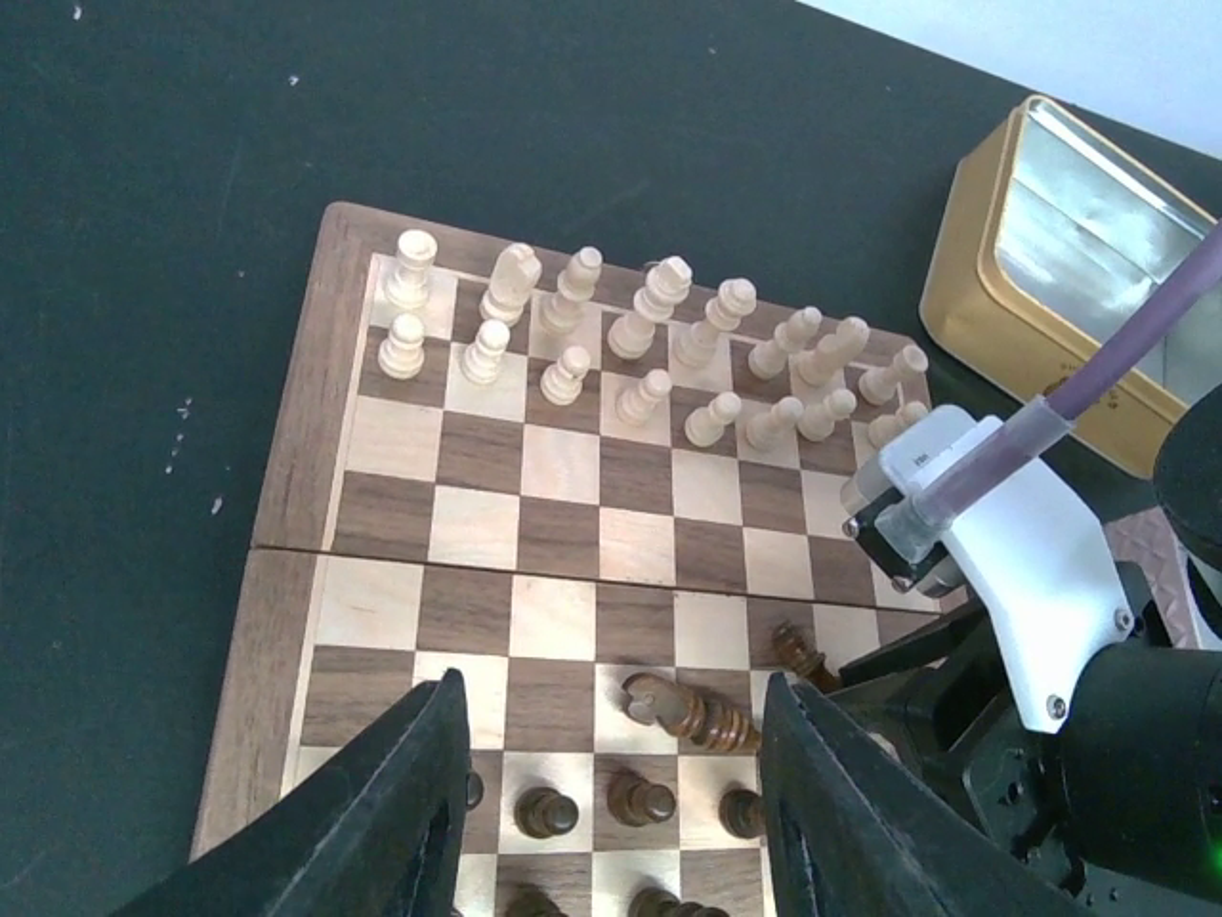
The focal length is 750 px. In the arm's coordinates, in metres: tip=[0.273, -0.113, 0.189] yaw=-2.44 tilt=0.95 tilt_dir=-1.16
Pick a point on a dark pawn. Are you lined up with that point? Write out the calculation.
Dark pawn: pixel (545, 812)
Where the gripper would land if lowered vertically: (421, 781)
Offset right in the image ≈ 0.031 m
Offset up in the image ≈ -0.009 m
Image right, in the arm's axes = (cos(yaw), sin(yaw)) = (cos(-2.44), sin(-2.44)) = (-0.764, -0.645)
Image up, in the arm's axes = (-sin(yaw), cos(yaw)) = (0.645, -0.764)
Move = offset right × image right + offset up × image up = 0.031 × (-0.764, -0.645) + (-0.009) × (0.645, -0.764) = (-0.029, -0.013) m
Target = tip + move = (0.273, -0.113) + (-0.029, -0.013) = (0.244, -0.126) m
Length of the move = √((-0.029)² + (-0.013)²) = 0.032 m
Lined up (within 0.02 m)? 0.032 ≥ 0.02, so no
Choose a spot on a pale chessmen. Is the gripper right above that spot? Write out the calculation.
Pale chessmen: pixel (791, 335)
Where the gripper would land if lowered vertically: (421, 781)
Offset right in the image ≈ 0.123 m
Offset up in the image ≈ 0.172 m
Image right, in the arm's axes = (cos(yaw), sin(yaw)) = (cos(-2.44), sin(-2.44)) = (-0.764, -0.645)
Image up, in the arm's axes = (-sin(yaw), cos(yaw)) = (0.645, -0.764)
Move = offset right × image right + offset up × image up = 0.123 × (-0.764, -0.645) + 0.172 × (0.645, -0.764) = (0.017, -0.211) m
Target = tip + move = (0.273, -0.113) + (0.017, -0.211) = (0.290, -0.324) m
Length of the move = √(0.017² + (-0.211)²) = 0.212 m
Lined up (within 0.02 m)? 0.212 ≥ 0.02, so no
